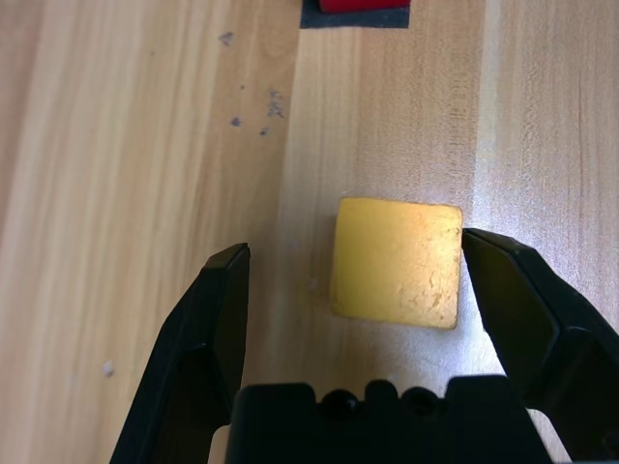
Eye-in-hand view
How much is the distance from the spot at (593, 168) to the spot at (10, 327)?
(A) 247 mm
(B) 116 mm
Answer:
(A) 247 mm
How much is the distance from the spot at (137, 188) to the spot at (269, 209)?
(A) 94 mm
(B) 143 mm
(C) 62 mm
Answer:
(C) 62 mm
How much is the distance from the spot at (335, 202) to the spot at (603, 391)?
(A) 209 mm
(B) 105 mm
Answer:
(B) 105 mm
